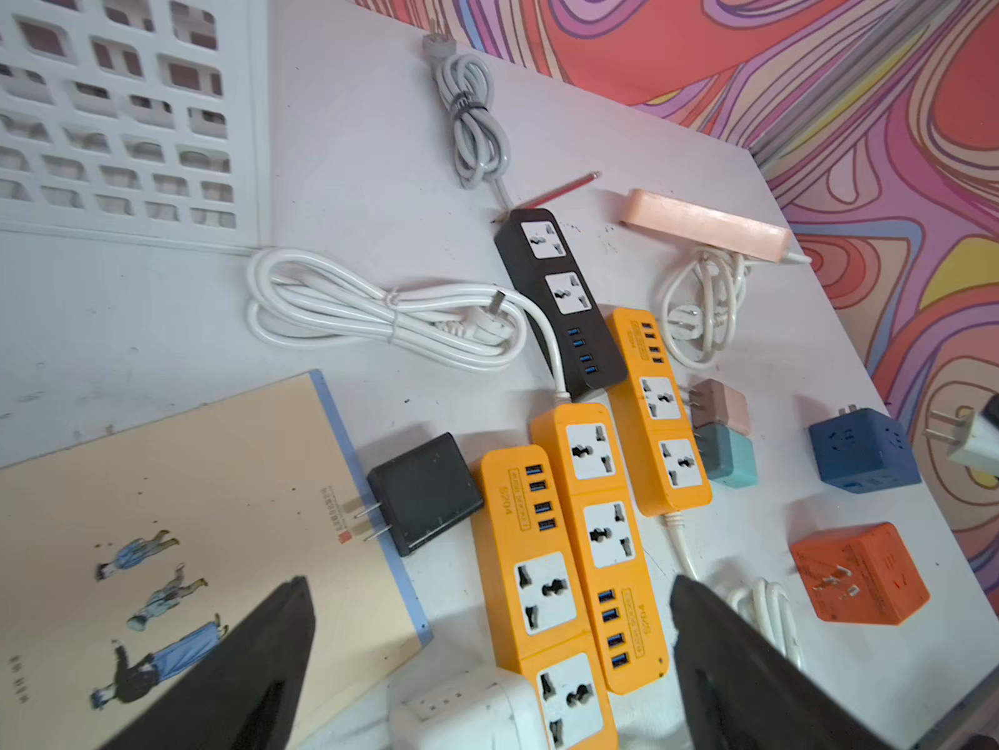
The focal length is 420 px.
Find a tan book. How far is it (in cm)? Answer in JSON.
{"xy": [145, 520], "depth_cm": 19.8}
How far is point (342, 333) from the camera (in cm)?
26.2
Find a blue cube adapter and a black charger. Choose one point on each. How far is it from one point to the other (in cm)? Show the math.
Blue cube adapter: pixel (862, 454), depth ~ 40.6 cm
Black charger: pixel (424, 494), depth ~ 23.6 cm
Gap across the image ~ 40.0 cm
Depth gap = 40.6 - 23.6 = 17.0 cm
Total distance = sqrt(gap across the image**2 + depth gap**2) = sqrt(40.0**2 + 17.0**2) = 43.5 cm
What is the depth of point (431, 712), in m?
0.184
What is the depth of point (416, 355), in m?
0.294
